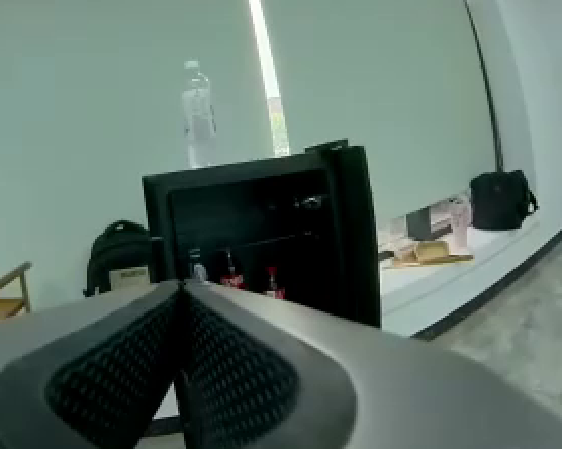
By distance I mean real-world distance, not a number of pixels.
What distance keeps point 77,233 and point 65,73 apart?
0.684 meters

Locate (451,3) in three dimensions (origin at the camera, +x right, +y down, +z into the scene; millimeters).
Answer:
(1398, -1481, 1882)

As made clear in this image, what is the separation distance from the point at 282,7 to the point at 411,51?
890mm

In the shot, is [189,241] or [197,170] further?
[189,241]

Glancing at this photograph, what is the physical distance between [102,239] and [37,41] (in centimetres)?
90.5

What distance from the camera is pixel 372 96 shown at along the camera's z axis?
1.579 metres

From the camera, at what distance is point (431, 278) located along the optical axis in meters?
1.553

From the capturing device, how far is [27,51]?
2.714 ft

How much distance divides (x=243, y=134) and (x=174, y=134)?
12.12 inches

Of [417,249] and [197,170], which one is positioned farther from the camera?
[417,249]

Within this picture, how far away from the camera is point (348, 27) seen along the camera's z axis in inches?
57.81

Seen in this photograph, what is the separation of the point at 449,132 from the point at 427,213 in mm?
535

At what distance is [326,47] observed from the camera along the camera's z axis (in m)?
1.420

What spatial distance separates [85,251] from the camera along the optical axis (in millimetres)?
1109

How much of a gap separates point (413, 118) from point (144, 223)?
1.552 m

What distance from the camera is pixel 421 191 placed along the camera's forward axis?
1809 millimetres

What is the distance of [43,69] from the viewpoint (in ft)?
2.883

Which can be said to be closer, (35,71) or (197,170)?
(197,170)

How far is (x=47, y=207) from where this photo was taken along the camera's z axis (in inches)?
39.60

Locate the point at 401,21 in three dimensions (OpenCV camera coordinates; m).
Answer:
(0.820, -1.159, 1.640)

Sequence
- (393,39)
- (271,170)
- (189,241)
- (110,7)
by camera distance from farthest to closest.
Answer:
(393,39)
(110,7)
(189,241)
(271,170)

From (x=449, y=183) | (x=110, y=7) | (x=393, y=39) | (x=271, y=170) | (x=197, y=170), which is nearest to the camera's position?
(x=197, y=170)

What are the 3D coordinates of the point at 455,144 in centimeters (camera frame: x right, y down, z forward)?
(115.0, -44.2, 194.6)
